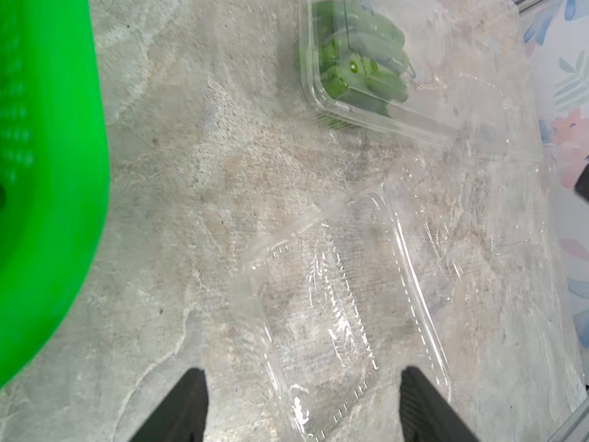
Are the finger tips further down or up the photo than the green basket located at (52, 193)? The finger tips are further down in the photo.
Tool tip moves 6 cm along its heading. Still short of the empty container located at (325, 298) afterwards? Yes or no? Yes
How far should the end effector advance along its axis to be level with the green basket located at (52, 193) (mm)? The green basket located at (52, 193) is 22 mm ahead.
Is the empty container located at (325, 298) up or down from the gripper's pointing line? To aim directly at the empty container located at (325, 298), the end effector must shift, in its own frame, down.
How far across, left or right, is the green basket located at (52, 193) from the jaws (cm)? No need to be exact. Roughly 7 cm left for the green basket located at (52, 193).
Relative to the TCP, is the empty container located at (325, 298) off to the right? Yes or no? Yes
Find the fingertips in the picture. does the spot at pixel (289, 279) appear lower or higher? The spot at pixel (289, 279) is higher in the picture.
